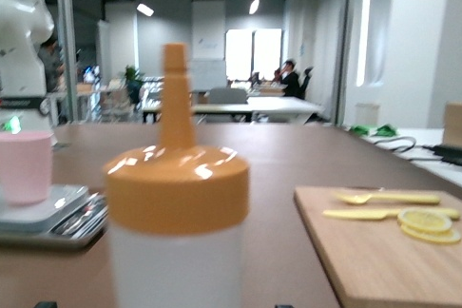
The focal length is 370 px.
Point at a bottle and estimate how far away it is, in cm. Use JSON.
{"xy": [177, 194], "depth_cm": 11.0}
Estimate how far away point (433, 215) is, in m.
0.456
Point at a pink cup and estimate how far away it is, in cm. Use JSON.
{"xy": [21, 154], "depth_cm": 43.5}
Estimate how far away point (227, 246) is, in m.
0.121
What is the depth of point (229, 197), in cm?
11.6
